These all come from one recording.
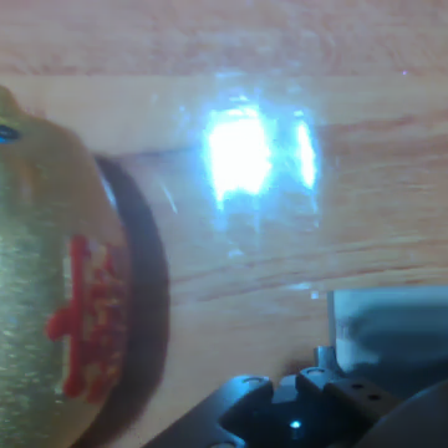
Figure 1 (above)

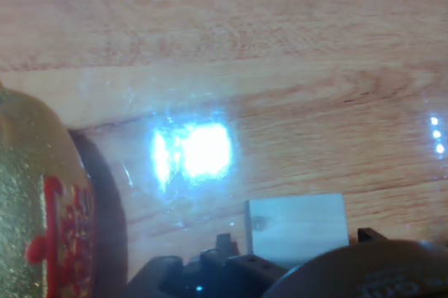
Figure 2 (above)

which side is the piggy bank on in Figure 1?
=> left
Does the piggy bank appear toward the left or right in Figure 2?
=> left
